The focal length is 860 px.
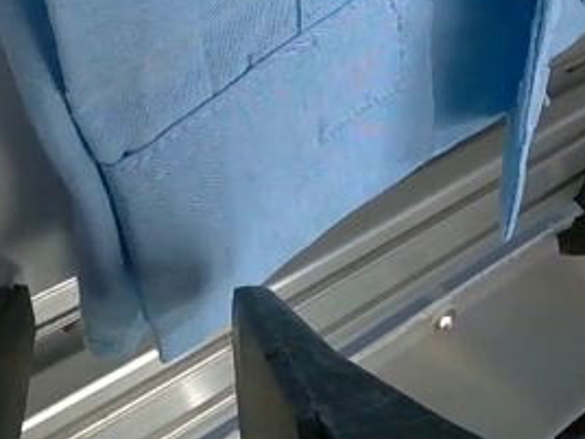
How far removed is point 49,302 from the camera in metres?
0.152

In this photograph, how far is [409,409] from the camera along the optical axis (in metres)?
0.093

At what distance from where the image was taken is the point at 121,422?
206mm

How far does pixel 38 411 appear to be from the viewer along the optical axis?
17.4cm

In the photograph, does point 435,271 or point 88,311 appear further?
point 435,271

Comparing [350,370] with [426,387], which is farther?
[426,387]

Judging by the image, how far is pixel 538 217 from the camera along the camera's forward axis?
0.327 metres

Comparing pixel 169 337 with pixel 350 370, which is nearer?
pixel 350 370

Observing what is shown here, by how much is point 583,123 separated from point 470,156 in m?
0.058

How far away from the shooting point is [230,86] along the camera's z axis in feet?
0.439

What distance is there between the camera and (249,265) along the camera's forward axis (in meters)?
0.171

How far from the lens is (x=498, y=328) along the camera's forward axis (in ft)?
1.290

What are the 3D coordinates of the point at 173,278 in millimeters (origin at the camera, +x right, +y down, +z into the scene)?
(-21, 10, 152)

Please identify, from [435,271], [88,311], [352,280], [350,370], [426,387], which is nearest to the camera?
[350,370]

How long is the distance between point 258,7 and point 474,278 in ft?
0.682

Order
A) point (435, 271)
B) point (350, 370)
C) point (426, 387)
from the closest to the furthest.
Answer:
1. point (350, 370)
2. point (435, 271)
3. point (426, 387)

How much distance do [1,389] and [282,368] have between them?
0.041 m

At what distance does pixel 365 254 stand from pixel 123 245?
113 millimetres

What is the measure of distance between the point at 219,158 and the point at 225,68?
0.058 ft

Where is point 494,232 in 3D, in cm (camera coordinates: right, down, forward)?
(6.8, 0.4, 30.6)

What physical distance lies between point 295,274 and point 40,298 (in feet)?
0.269

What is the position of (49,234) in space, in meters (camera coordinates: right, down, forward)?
(-0.041, 0.002, 0.139)

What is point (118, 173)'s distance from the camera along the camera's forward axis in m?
0.126
